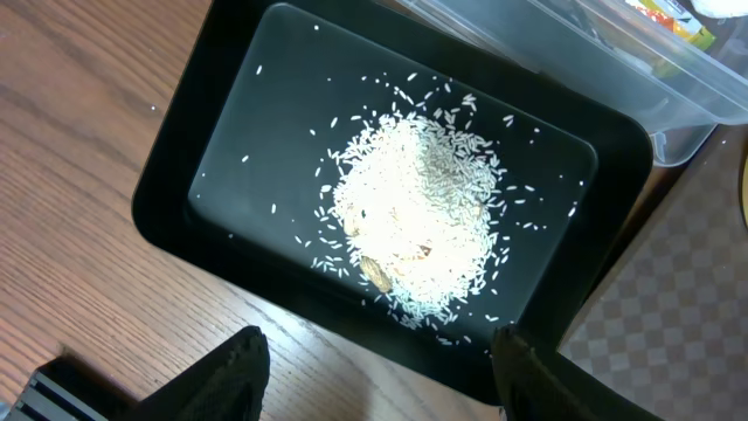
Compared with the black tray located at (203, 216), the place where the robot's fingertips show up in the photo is lower.
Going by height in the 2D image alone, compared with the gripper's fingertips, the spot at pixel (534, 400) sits lower.
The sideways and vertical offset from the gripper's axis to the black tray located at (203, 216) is 12.3 centimetres to the left and 5.0 centimetres down.
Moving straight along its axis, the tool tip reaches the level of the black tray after 16.9 centimetres.
